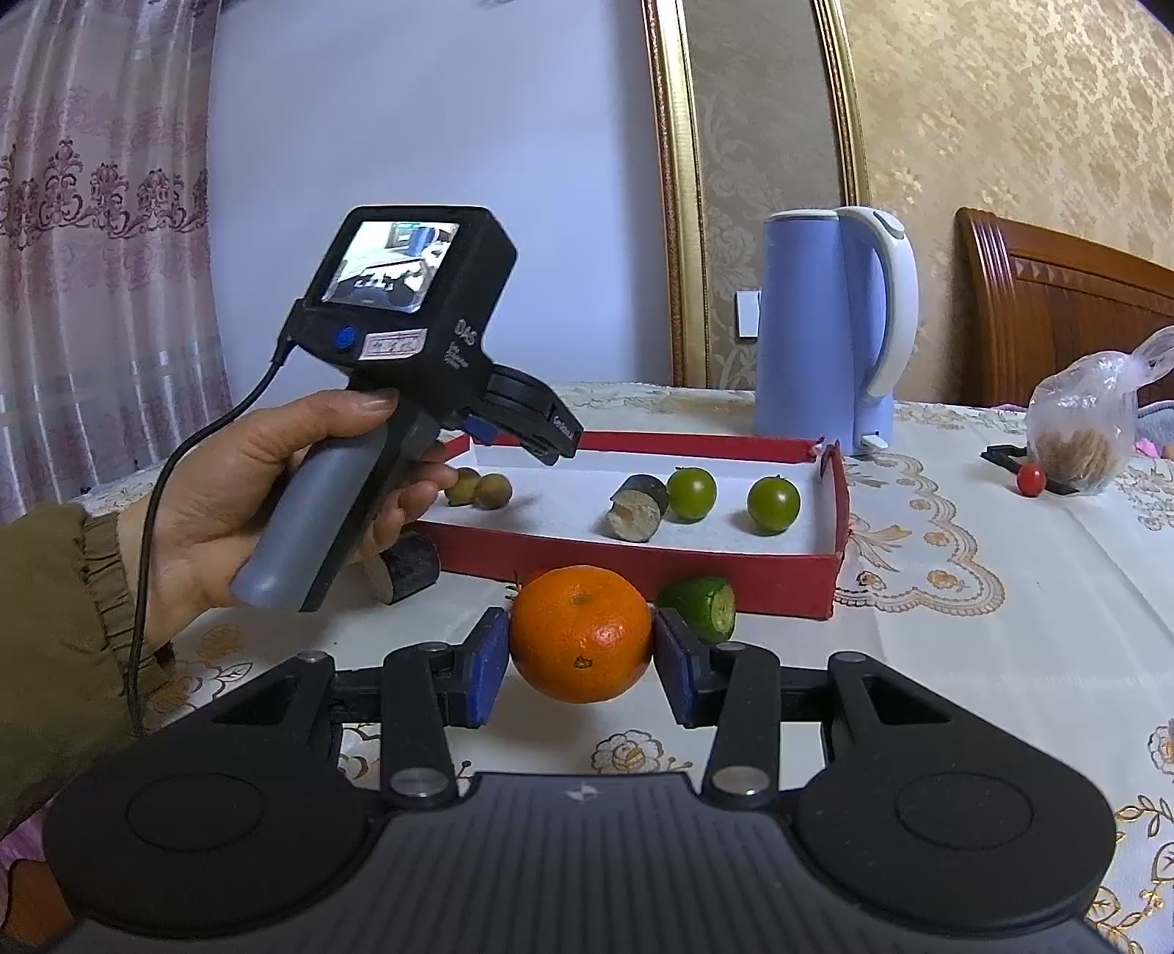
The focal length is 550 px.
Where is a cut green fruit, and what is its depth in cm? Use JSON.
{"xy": [703, 601], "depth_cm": 23.3}
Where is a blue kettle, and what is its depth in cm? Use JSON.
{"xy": [837, 306], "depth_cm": 43.5}
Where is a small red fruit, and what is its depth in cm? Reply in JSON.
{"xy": [1029, 478], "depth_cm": 34.3}
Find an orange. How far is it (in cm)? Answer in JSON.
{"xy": [580, 624], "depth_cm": 12.7}
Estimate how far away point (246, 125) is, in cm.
104.8
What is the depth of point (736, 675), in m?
0.084
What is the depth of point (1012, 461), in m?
0.405
